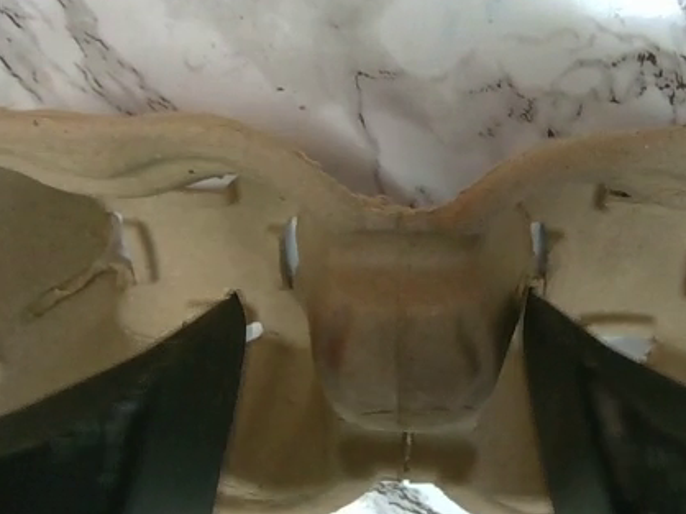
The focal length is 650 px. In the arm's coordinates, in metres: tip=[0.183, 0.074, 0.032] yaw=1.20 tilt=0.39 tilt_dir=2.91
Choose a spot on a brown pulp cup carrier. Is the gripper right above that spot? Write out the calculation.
Brown pulp cup carrier: pixel (51, 240)
Going straight down, the gripper lands at: (381, 313)
Error right in the picture ~ -0.071 m
Error up in the picture ~ 0.020 m
Picture right, in the arm's axes = (cos(yaw), sin(yaw)) = (cos(1.20), sin(1.20)) = (0.362, 0.932)
Picture up, in the arm's axes = (-sin(yaw), cos(yaw)) = (-0.932, 0.362)
Move = error right * picture right + error up * picture up = -0.071 * (0.362, 0.932) + 0.020 * (-0.932, 0.362) = (-0.044, -0.059) m
New position = tip + move = (0.183, 0.074) + (-0.044, -0.059) = (0.139, 0.015) m
Distance to move = sqrt((-0.044)**2 + (-0.059)**2) = 0.074 m
Lined up (within 0.02 m)? 0.074 >= 0.02, so no
